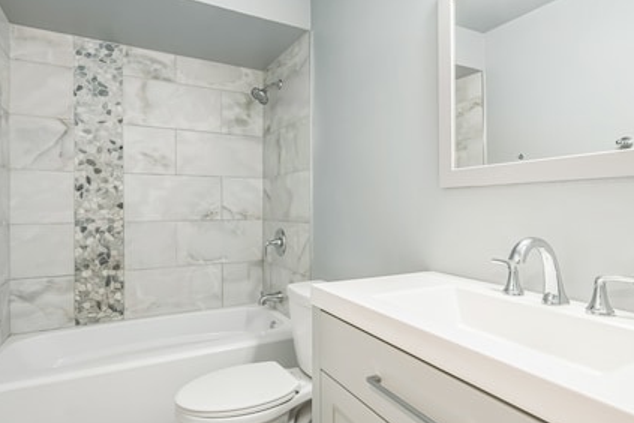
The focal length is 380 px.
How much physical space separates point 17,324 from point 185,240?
97 cm

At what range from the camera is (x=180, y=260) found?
2548 millimetres

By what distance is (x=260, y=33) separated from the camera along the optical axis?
2.21 m

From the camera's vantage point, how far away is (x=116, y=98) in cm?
235

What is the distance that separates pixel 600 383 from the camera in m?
0.47

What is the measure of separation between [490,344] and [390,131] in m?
1.08

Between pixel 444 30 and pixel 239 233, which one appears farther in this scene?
pixel 239 233

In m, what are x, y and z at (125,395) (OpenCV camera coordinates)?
(-0.83, 0.79, 1.71)

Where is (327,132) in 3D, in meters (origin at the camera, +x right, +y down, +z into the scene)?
(0.06, -0.43, 2.02)

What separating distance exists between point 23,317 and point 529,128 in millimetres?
2616

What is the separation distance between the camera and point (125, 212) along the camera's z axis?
2.40 meters

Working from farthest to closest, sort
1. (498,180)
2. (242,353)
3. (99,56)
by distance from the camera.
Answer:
1. (99,56)
2. (242,353)
3. (498,180)

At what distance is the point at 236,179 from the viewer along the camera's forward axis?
8.91 feet

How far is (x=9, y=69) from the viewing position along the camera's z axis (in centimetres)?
210

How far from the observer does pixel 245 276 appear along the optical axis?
108 inches

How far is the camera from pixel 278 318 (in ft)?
7.91

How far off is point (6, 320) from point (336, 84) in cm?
214

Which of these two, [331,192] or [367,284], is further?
[331,192]

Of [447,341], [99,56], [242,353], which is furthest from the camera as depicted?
[99,56]

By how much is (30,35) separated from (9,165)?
746mm

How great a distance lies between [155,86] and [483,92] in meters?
2.07

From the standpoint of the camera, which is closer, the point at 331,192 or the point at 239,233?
the point at 331,192

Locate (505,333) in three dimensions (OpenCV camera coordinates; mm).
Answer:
(478, 305, 958)
